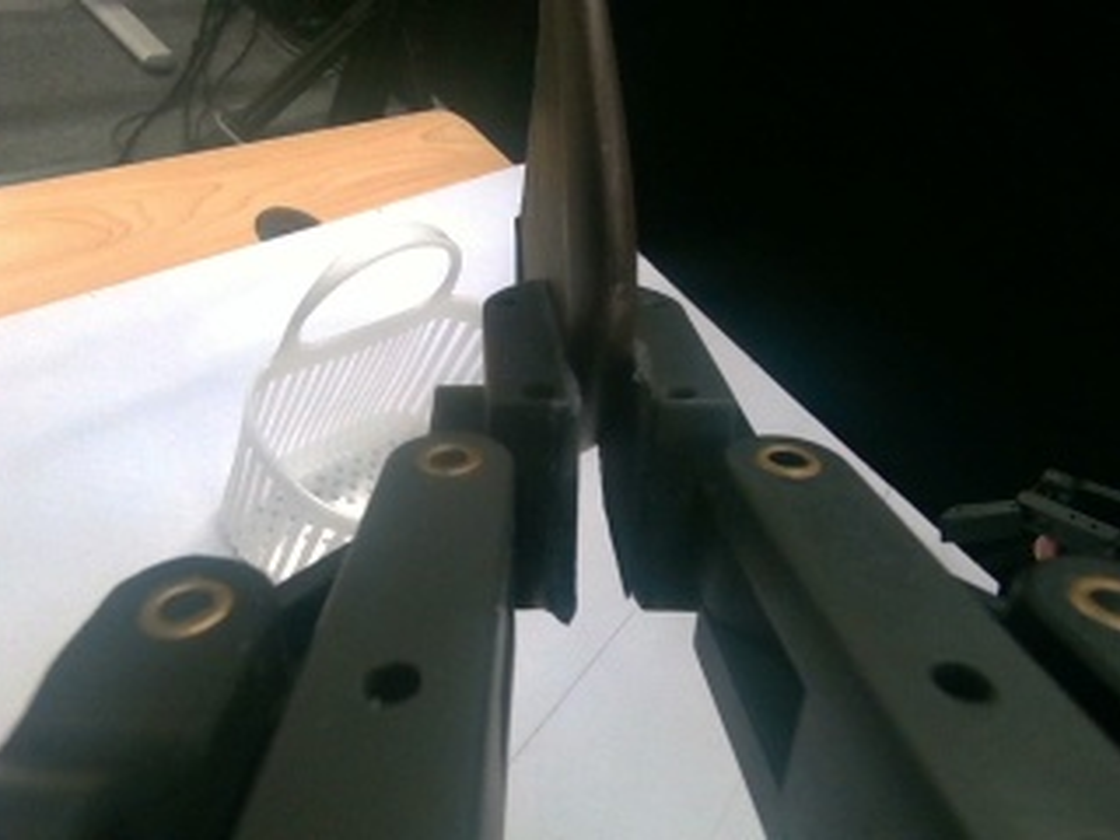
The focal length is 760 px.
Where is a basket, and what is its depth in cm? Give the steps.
Position in the image: (341, 390)
Edge pixels: (228, 536), (460, 256)
Span in the image = sqrt((460 - 228)**2 + (536 - 256)**2) = 364 px
Real span ~ 15.0 cm
Distance from the camera = focal length * real span / span in the image = 760 * 15.0 / 364 = 31.3 cm
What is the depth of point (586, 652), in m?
0.38
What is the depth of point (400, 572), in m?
0.07
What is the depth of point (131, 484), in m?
0.33
